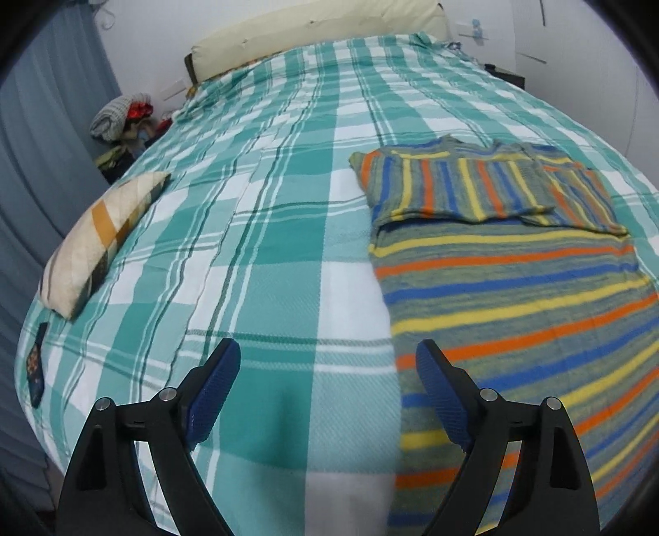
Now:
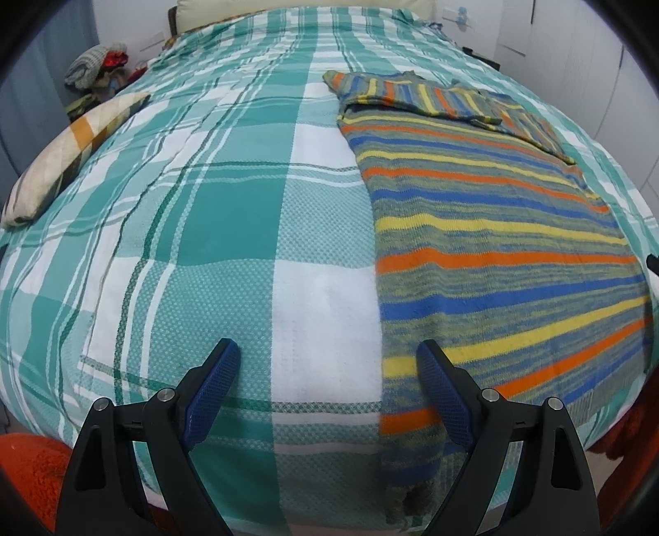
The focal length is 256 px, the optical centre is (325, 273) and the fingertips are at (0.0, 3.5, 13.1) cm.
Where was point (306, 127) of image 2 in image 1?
[334, 267]
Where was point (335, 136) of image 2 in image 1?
[366, 279]
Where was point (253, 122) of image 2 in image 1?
[274, 255]
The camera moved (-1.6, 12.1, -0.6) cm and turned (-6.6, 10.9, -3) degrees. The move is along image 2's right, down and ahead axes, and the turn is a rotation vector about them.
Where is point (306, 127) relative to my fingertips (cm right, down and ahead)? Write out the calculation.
Same point in image 1: (334, 267)
Lens distortion: too large to triangulate
Estimated depth ≈ 23.5 cm
Right of the camera ≈ -1.9 cm
Down from the camera ≈ -15.2 cm
Offset = (right, down, depth) - fingertips = (-1.9, -15.2, 23.5) - (0.0, 3.5, 13.1) = (-1.9, -18.7, 10.4) cm
Would the fingertips close on that exact spot? no
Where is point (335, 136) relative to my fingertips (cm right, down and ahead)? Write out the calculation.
Same point in image 1: (366, 279)
Lens distortion: too large to triangulate
Estimated depth ≈ 22.4 cm
Right of the camera ≈ 0.9 cm
Down from the camera ≈ -13.3 cm
Offset = (right, down, depth) - fingertips = (0.9, -13.3, 22.4) - (0.0, 3.5, 13.1) = (0.9, -16.8, 9.3) cm
Would the fingertips close on that exact spot? no
